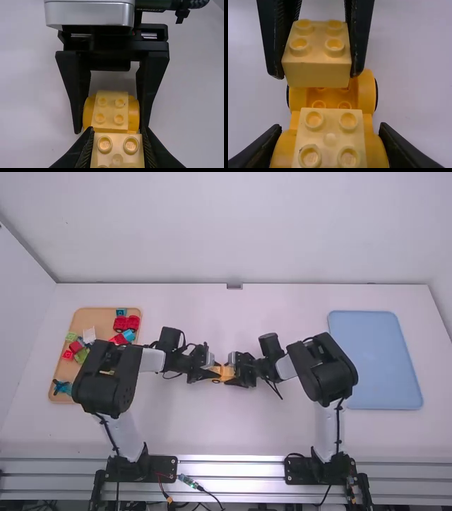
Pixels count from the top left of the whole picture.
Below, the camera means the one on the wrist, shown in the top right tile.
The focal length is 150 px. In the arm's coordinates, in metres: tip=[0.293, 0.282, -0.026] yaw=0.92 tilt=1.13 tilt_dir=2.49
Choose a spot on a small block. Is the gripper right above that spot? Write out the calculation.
Small block: pixel (329, 139)
Spot straight below the gripper: (330, 132)
Gap right in the image ≈ -0.001 m
Gap up in the image ≈ -0.012 m
Image right, in the arm's axes = (cos(yaw), sin(yaw)) = (cos(0.92), sin(0.92)) = (0.606, 0.796)
Image up, in the arm's axes = (-sin(yaw), cos(yaw)) = (-0.796, 0.606)
Move = gap right * image right + gap up * image up = -0.001 * (0.606, 0.796) + (-0.012) * (-0.796, 0.606) = (0.009, -0.008) m
New position = tip + move = (0.293, 0.282) + (0.009, -0.008) = (0.302, 0.274) m
Distance to move = sqrt(0.009^2 + (-0.008)^2) = 0.012 m
Lined up (within 0.02 m)? 0.012 < 0.02, so yes
